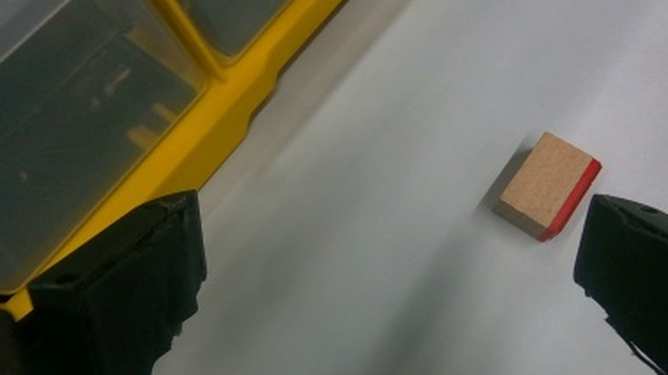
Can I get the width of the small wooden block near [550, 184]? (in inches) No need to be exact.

1 inch.

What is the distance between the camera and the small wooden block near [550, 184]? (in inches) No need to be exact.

6 inches.

